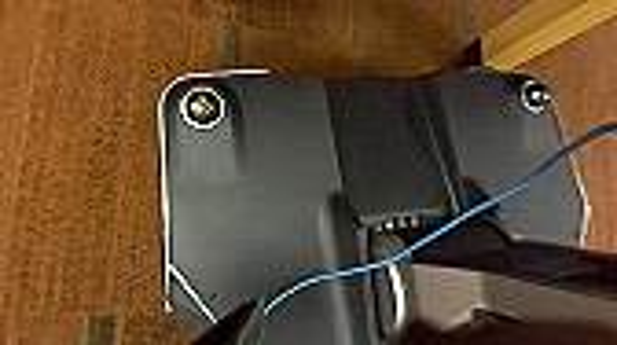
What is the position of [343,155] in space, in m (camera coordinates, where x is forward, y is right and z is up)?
(0.495, 0.052, 0.025)

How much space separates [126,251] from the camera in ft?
2.103

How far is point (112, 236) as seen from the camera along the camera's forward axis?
63.8 centimetres

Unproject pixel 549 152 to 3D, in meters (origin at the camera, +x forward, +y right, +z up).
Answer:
(0.548, 0.397, 0.034)

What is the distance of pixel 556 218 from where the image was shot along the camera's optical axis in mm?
523

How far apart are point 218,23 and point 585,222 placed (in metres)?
0.789

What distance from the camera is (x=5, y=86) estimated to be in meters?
0.627

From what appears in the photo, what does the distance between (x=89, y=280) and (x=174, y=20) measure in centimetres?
55.0

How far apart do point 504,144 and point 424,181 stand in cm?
14.9

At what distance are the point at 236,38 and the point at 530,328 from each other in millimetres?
728

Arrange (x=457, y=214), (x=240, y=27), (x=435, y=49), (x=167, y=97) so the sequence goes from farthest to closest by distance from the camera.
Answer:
1. (x=435, y=49)
2. (x=240, y=27)
3. (x=457, y=214)
4. (x=167, y=97)

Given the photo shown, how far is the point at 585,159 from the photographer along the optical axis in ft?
3.238

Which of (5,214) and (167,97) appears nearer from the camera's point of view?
(167,97)

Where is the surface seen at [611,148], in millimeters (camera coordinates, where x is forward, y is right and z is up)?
(1016, 927, 74)

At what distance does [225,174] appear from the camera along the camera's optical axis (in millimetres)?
423

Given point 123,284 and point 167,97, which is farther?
point 123,284

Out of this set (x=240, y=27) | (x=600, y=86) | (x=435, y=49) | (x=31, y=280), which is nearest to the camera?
(x=31, y=280)

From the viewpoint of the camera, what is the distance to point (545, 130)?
0.558 meters

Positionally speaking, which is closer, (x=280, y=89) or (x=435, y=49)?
(x=280, y=89)

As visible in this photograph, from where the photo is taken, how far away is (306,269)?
0.407m

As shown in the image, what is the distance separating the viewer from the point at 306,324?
39.2 cm

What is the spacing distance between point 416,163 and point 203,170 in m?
0.317

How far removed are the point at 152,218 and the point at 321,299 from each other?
0.419 m
